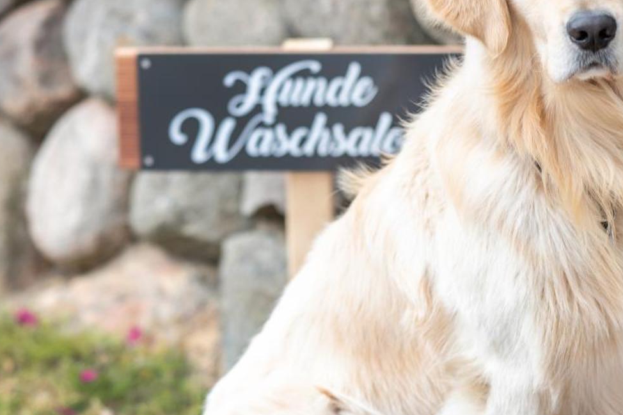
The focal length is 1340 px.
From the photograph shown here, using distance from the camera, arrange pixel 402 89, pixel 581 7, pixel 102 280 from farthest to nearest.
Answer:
pixel 102 280 > pixel 402 89 > pixel 581 7

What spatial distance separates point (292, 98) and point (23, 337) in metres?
1.82

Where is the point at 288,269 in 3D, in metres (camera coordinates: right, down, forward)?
(-0.07, 0.20, 4.26)

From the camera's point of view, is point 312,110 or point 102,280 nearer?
point 312,110

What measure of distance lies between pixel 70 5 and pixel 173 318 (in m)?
1.30

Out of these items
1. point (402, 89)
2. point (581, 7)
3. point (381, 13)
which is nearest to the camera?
point (581, 7)

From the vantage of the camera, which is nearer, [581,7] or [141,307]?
[581,7]

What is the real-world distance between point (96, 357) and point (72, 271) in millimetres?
612

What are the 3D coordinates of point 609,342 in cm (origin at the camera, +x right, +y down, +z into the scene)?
(55, 25, 244)

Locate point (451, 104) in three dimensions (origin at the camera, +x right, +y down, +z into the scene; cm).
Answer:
(27, -20, 259)

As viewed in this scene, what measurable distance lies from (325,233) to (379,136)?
655 millimetres

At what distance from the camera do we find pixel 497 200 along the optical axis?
2434mm

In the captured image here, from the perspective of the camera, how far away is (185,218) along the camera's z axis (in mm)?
4749

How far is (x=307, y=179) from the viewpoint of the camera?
360 cm

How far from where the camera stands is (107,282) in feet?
16.4

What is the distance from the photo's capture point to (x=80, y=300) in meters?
5.02

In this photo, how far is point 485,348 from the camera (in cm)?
245

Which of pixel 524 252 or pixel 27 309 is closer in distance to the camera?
pixel 524 252

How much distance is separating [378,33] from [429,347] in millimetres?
1785

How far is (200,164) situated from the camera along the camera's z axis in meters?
3.55

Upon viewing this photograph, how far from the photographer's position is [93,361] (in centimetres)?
464

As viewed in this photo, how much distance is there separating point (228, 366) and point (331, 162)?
110cm

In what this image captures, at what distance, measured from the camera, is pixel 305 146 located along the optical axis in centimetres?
352
